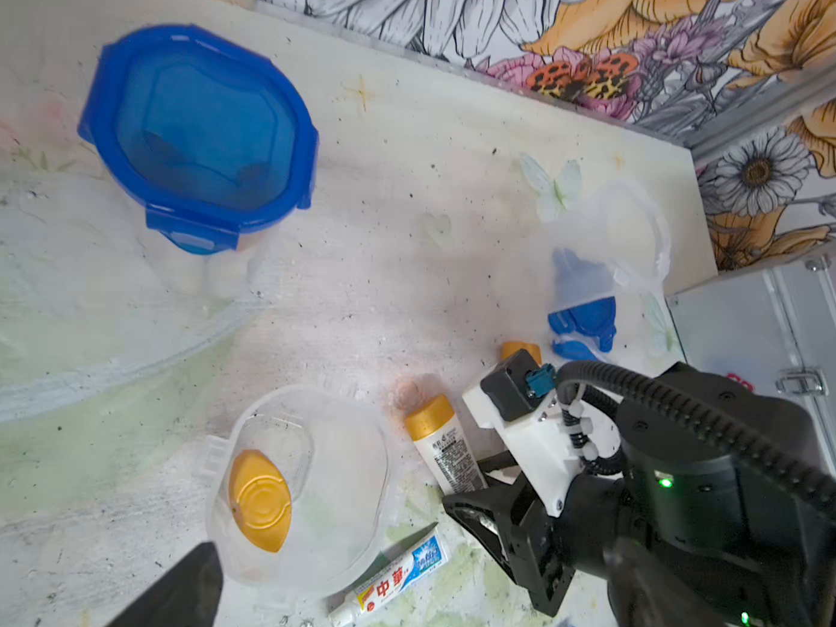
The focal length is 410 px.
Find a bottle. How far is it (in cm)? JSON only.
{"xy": [435, 425], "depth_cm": 32.0}
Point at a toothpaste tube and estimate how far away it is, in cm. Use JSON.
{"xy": [427, 555], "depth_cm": 32.0}
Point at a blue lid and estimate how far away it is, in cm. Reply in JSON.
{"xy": [194, 121], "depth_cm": 16.6}
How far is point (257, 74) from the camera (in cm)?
18.2
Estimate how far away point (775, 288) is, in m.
0.45
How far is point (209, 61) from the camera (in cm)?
17.4
